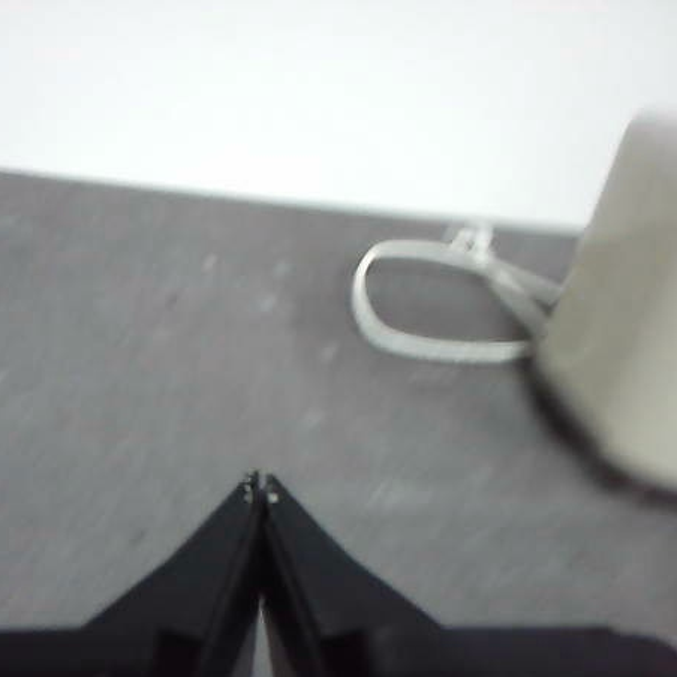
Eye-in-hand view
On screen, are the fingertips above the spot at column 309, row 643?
yes

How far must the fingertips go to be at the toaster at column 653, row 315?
309 millimeters

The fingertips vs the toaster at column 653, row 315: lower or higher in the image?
lower

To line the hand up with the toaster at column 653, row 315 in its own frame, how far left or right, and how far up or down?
right by 206 millimeters, then down by 31 millimeters

